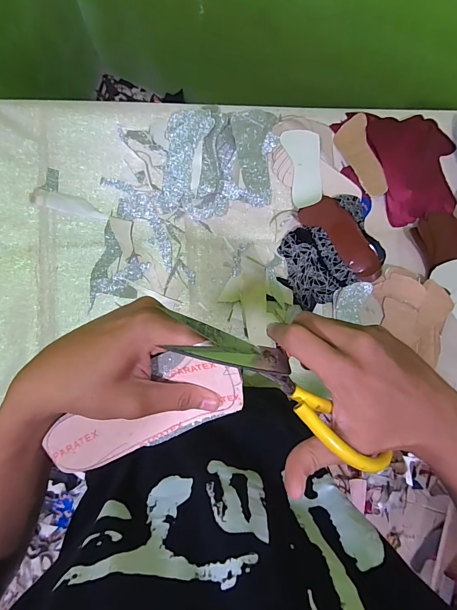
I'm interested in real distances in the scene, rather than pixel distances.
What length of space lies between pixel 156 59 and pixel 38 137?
0.855 meters

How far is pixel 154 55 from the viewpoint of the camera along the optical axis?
4.057 ft

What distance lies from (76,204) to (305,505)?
2.073ft

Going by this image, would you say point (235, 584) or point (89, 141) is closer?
point (235, 584)

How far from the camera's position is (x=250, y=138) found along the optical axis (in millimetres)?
676

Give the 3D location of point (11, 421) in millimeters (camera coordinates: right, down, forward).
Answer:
(-144, 77, 223)

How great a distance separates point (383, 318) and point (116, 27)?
1.300 metres

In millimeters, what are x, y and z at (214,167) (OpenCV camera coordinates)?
(-28, -267, 651)

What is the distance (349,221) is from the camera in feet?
2.143

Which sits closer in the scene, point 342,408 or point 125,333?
point 125,333

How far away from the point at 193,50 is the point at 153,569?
4.590 ft

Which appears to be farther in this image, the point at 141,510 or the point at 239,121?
the point at 239,121

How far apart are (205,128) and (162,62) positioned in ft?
2.828

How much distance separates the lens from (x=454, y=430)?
24.5 centimetres

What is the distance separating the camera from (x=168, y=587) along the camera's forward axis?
21.2 centimetres

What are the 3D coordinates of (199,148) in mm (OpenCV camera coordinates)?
(-56, -301, 647)

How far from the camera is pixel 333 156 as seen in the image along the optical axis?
2.295ft

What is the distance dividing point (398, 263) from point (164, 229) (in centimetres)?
50.1

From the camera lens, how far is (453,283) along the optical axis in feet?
2.295

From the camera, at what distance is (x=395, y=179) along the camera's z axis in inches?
27.09

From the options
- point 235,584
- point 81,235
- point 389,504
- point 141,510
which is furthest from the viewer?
point 389,504

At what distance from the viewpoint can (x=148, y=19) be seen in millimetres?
1087

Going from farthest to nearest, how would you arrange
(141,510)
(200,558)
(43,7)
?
(43,7)
(141,510)
(200,558)
